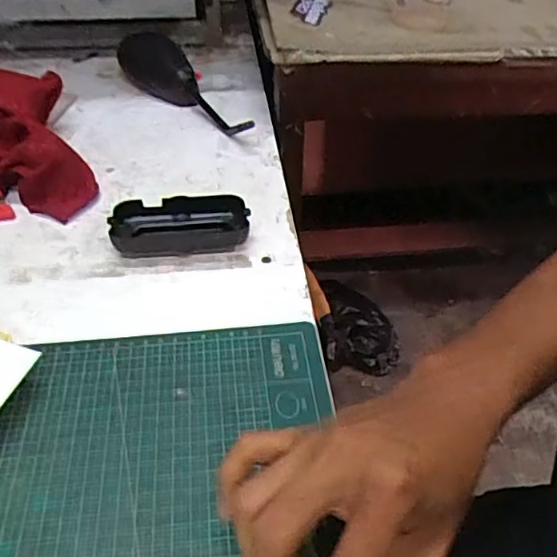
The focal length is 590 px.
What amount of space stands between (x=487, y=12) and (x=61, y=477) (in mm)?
640

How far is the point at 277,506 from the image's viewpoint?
255 millimetres

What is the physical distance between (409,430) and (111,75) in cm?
70.3

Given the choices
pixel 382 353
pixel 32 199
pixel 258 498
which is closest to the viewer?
pixel 258 498

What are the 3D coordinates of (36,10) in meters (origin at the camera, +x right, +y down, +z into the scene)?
(-0.328, -0.363, 0.801)

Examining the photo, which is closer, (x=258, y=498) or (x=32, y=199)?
(x=258, y=498)

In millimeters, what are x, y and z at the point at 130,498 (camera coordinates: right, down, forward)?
(-84, 125, 336)

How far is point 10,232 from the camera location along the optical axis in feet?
1.73

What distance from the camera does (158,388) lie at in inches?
15.45

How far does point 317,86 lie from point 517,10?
0.884 ft

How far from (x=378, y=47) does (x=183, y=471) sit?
475 mm

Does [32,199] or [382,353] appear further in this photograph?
[382,353]

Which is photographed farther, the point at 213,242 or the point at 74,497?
the point at 213,242

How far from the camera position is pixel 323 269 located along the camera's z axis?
156.4 cm

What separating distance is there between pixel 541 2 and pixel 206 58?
0.45 metres

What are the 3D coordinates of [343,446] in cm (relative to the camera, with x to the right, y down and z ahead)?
(2.9, 7.4, 26.1)

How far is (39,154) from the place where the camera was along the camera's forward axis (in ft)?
1.80

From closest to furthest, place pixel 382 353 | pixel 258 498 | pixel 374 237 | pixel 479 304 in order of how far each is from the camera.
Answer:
pixel 258 498, pixel 374 237, pixel 382 353, pixel 479 304

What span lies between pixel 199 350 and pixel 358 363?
0.96 m

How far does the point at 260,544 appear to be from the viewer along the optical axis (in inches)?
9.90

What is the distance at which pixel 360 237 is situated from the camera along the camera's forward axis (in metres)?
1.18

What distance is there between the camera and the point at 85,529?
1.059ft

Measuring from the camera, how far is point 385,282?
1.61 m
